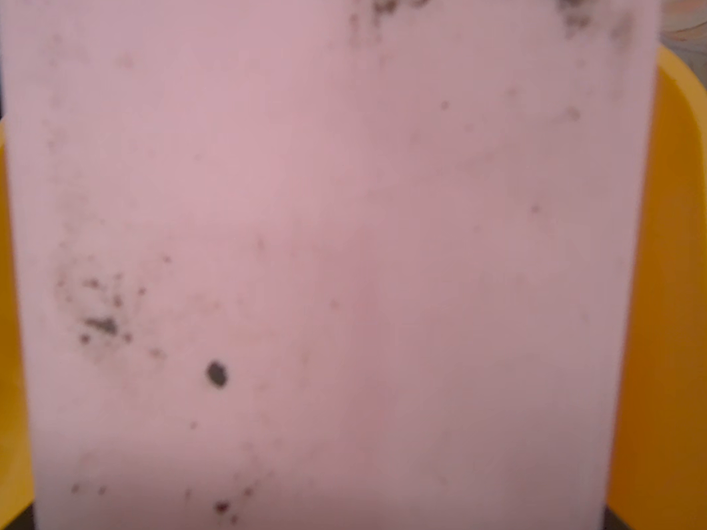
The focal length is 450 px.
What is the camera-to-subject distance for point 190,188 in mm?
53

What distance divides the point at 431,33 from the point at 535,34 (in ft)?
0.040

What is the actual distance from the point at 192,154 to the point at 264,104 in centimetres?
1.0

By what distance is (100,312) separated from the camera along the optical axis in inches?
2.17

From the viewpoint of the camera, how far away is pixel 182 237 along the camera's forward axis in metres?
0.054

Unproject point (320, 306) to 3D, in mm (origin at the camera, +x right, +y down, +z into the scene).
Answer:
(-4, 5, 57)

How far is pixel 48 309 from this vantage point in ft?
0.179

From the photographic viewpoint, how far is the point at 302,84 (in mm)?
52

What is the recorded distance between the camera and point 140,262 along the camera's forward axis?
54 mm

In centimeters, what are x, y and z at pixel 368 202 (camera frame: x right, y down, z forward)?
(0.2, -0.7, 5.5)

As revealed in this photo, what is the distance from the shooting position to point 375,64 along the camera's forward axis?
0.171ft

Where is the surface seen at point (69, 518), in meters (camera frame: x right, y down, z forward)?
(-0.038, 0.032, 0.059)

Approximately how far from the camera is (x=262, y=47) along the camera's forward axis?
0.167 ft

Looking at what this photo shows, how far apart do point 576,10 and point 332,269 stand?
0.040m

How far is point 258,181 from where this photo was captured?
0.176 ft

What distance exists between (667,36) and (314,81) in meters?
0.284

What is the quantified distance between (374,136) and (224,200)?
2.0 cm

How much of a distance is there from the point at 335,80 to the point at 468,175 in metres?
0.019
